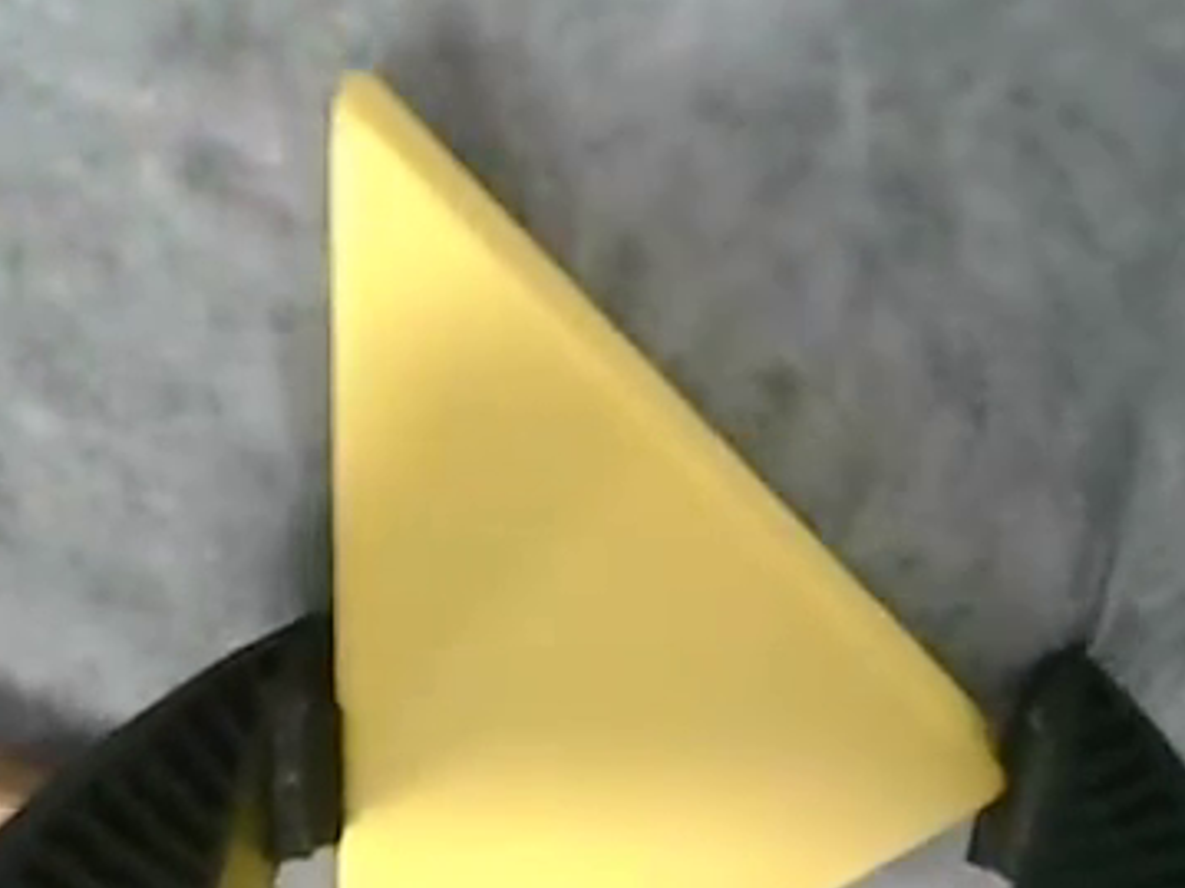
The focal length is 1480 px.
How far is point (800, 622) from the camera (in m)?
0.105
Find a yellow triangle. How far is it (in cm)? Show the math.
Pixel: (638, 727)
Opposite edges: (338, 620), (886, 614)
Apparent span = √((886 − 338)² + (620 − 614)²) = 548 px
Physical span ≈ 3.9 cm
Distance from the camera = focal length × physical span ÷ apparent span = 1480 × 3.9 ÷ 548 = 10.5 cm
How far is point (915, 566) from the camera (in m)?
0.106
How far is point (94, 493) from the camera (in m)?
0.108
